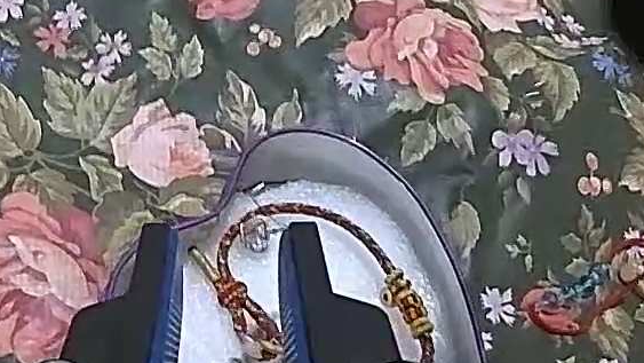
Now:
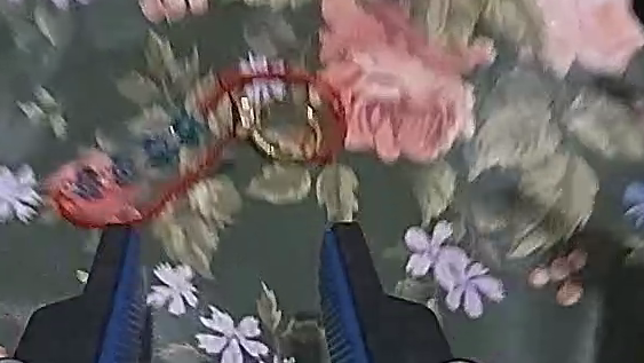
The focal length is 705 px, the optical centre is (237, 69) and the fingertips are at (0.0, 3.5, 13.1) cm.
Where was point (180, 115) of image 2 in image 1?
[593, 264]
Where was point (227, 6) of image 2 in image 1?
[620, 191]
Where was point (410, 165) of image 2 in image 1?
out of view
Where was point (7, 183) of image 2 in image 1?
[496, 299]
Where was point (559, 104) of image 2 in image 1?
out of view
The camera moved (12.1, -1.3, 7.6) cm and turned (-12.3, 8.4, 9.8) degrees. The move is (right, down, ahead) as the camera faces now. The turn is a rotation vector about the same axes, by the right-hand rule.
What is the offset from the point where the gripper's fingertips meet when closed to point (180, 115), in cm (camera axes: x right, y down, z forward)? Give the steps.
Same point in image 1: (593, 264)
Lens distortion: too large to triangulate
Estimated depth ≈ 18.7 cm
Right of the camera = (x − centre x) × depth ÷ focal length = (180 − 237) × 18.7 ÷ 705 = -1.5 cm
Down from the camera = (y − centre y) × depth ÷ focal length = (115 − 69) × 18.7 ÷ 705 = 1.2 cm
From the fingertips = (right, down, depth) − fingertips = (-1.5, 1.2, 18.7) − (0.0, 3.5, 13.1) = (-1.5, -2.3, 5.6) cm
Is that point where the fingertips would close? no
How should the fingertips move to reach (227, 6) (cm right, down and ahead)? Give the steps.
Same point in image 1: (620, 191)
Lens distortion: too large to triangulate
Estimated depth ≈ 19.9 cm
Right of the camera = (x − centre x) × depth ÷ focal length = (227 − 237) × 19.9 ÷ 705 = -0.3 cm
Down from the camera = (y − centre y) × depth ÷ focal length = (6 − 69) × 19.9 ÷ 705 = -1.8 cm
From the fingertips = (right, down, depth) − fingertips = (-0.3, -1.8, 19.9) − (0.0, 3.5, 13.1) = (-0.3, -5.3, 6.8) cm
Is that point where the fingertips would close? no
